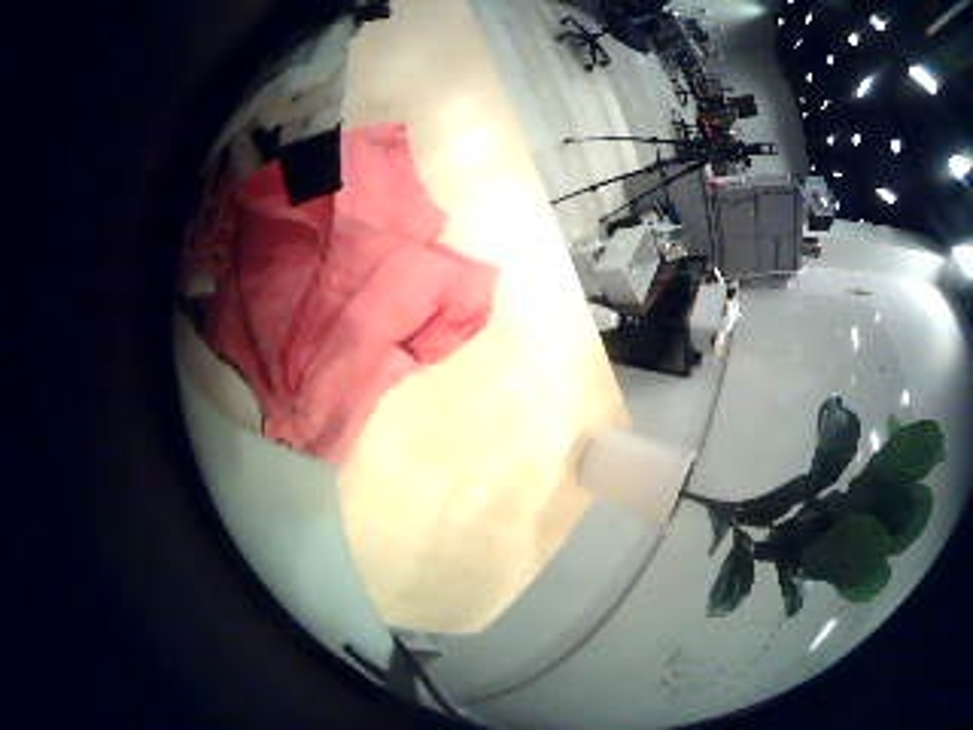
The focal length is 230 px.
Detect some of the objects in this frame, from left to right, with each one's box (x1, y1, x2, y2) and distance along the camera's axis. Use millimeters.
- white box: [593, 228, 660, 304], 1165 mm
- white box: [690, 283, 727, 353], 1084 mm
- gray storage box: [708, 176, 803, 277], 1425 mm

